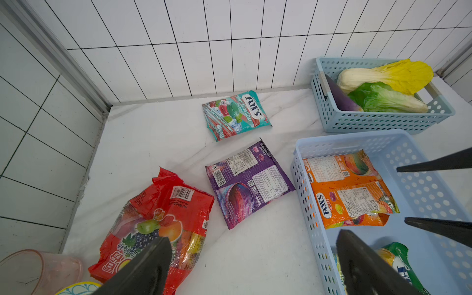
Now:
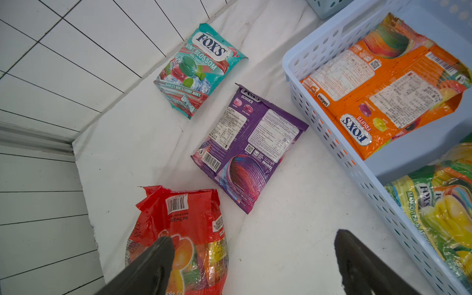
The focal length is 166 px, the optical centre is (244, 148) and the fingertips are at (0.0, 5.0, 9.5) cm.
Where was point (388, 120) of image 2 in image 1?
[344, 208]
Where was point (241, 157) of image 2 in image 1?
[243, 186]
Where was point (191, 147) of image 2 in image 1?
[207, 161]
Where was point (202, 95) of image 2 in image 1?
[233, 131]
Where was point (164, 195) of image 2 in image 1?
[174, 183]
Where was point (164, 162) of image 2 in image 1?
[180, 160]
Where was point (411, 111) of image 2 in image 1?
[359, 209]
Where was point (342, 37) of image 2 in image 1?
[333, 148]
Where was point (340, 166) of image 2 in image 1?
[306, 227]
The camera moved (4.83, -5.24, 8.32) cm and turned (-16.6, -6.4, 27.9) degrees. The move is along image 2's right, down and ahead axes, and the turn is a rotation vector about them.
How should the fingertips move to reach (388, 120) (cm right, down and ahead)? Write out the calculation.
Same point in image 1: (344, 208)
Lens distortion: small, but non-square pixels can throw off triangulation
Depth ≈ 19.8 cm
Right of the camera ≈ 17.1 cm
Down from the camera ≈ -3.2 cm
Offset = (right, down, depth) − fingertips = (17.1, -3.2, 19.8) − (0.0, 5.0, 9.5) = (17.1, -8.2, 10.3) cm
Between the fingers? no
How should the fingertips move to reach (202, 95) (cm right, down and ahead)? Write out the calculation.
Same point in image 1: (233, 131)
Lens distortion: small
Without the rotation = (233, 131) rotated by (16.6, 6.4, -27.9) degrees = (232, 85)
Disparity in x = 232 − 202 = 30 px
Pixels from centre = 232 − 244 = -12 px
Depth = (focal length × move right − pixels from centre × move ahead) ÷ disparity = (166 × 4.83 − (-12) × 8.32) ÷ 30 = (801.78 − (-99.84)) ÷ 30 = 901.62 ÷ 30 = 30.1 cm
Right of the camera ≈ -7.5 cm
Down from the camera ≈ -9.0 cm
Offset = (right, down, depth) − fingertips = (-7.5, -9.0, 30.1) − (0.0, 5.0, 9.5) = (-7.5, -14.0, 20.6) cm
Between the fingers? no
